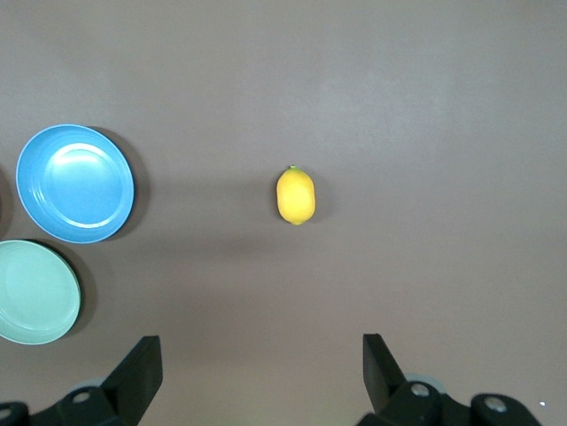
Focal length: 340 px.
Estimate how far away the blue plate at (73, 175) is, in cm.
57.3
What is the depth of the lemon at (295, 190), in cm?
53.6
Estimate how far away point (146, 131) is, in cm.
56.5
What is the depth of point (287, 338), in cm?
62.5
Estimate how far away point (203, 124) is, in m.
0.558
